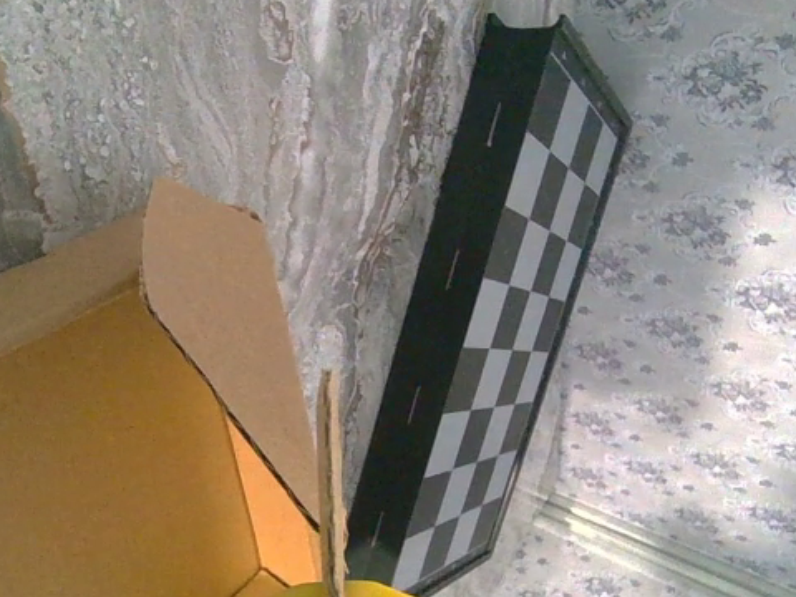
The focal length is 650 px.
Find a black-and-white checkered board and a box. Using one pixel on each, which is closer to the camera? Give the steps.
Black-and-white checkered board: at (567, 150), depth: about 39.5 cm
Box: at (47, 470), depth: about 21.9 cm
Compare the depths: 21.9 < 39.5
Closer to the camera: box
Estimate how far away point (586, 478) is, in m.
0.835
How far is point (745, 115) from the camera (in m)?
0.430
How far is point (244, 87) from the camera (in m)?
0.236
